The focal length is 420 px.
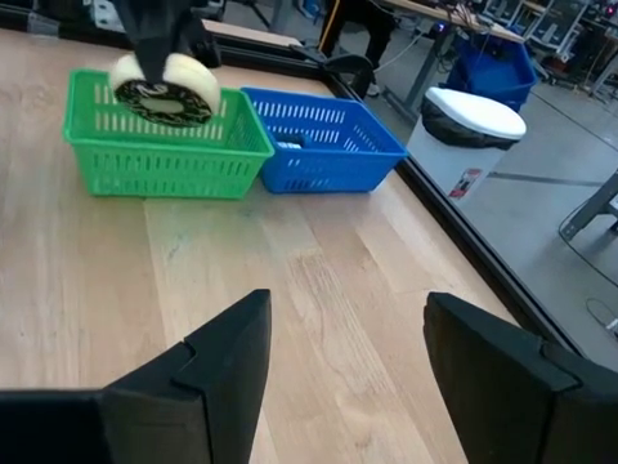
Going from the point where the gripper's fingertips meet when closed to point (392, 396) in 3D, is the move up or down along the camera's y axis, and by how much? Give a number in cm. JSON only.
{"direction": "down", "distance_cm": 9.0}

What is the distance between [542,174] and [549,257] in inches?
44.56

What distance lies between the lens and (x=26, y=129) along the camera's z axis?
356 millimetres

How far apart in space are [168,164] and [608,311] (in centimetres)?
234.3

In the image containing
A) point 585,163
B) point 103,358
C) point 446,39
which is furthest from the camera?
point 585,163

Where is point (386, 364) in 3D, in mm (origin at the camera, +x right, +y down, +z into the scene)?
(55, 93, 293)

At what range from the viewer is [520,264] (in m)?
2.071

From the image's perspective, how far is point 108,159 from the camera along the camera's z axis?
299 millimetres

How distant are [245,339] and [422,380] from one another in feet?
0.815

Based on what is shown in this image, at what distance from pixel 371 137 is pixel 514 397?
1.429 feet

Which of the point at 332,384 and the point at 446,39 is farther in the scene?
the point at 446,39

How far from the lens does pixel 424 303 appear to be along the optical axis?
13.90 inches

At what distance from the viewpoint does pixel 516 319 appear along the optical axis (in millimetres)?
374

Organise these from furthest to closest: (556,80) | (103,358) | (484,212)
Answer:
(556,80) > (484,212) > (103,358)

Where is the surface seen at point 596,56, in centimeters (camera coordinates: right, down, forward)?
(326.4, -199.6, 471.4)

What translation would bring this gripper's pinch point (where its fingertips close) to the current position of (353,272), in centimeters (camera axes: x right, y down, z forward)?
(2.8, 1.5, 24.5)

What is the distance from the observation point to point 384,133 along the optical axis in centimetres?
46.5

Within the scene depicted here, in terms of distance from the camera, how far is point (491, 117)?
160.9 cm

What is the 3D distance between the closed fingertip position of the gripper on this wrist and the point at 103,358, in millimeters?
183

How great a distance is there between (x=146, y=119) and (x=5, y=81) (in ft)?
0.542

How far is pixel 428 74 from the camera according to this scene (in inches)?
117.03

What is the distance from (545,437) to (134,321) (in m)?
0.243

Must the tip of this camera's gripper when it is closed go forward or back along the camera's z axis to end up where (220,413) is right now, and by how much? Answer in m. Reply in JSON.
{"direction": "back", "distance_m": 0.044}

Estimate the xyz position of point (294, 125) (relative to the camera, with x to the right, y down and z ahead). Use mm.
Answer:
(-17, -119, 466)

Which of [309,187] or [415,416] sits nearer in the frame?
[415,416]

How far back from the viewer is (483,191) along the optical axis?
2.567m
